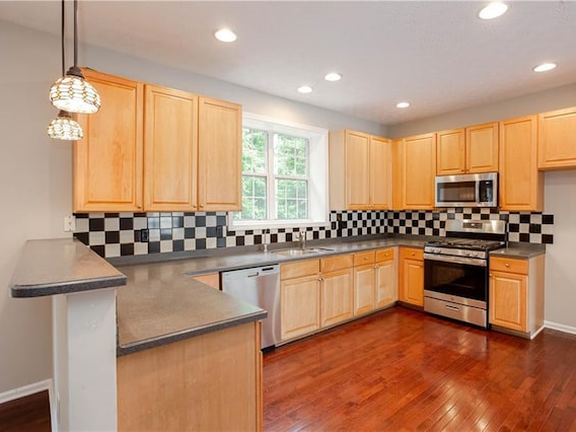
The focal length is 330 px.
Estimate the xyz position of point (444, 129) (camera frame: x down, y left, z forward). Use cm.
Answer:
(-115, -209, 437)

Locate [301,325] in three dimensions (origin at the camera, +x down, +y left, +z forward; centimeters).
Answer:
(108, -14, 332)

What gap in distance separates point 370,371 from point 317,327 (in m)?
0.86

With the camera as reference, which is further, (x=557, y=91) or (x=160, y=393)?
(x=557, y=91)

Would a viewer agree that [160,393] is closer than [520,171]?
Yes

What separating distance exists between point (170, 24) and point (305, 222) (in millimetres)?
2463

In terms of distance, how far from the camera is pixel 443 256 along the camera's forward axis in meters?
3.85

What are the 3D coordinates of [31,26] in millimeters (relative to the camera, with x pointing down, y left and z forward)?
(-1323, 1786, 2420)

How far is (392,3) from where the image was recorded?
6.59ft

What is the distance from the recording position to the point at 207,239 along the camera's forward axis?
3.29 meters

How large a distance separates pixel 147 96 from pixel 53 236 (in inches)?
49.1

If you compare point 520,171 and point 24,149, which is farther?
point 520,171

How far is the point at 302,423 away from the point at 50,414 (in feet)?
5.42

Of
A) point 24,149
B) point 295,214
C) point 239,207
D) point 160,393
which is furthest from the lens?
point 295,214

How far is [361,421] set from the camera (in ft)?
6.78

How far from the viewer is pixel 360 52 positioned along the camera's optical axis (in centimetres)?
265

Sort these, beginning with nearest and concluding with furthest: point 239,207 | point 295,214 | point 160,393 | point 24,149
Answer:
1. point 160,393
2. point 24,149
3. point 239,207
4. point 295,214

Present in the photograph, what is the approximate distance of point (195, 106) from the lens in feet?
9.25

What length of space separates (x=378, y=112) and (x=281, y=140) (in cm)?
137

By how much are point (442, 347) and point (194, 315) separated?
266 centimetres

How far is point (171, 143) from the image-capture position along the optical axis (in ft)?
8.89

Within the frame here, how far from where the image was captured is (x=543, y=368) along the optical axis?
105 inches

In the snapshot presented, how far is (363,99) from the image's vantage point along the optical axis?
12.6ft
